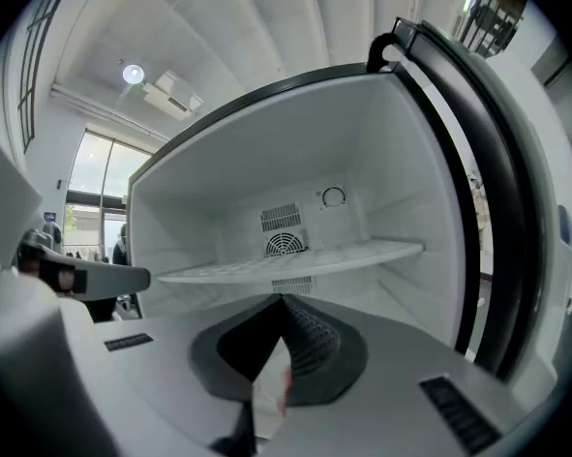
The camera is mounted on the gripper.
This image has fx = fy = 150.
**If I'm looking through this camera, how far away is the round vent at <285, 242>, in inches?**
Depth: 12.1 inches.

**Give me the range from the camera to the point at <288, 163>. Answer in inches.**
I'd say 8.6 inches.

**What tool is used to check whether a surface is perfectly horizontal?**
A spirit level

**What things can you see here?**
A gripper, an open fridge-like compartment with a shelf and vents, its open door, a ceiling light and windows.

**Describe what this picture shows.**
A fisheye view from a gripper looks into an open, white-lined compartment like a small fridge, with one shelf and vents on its back wall, inside a bright room.

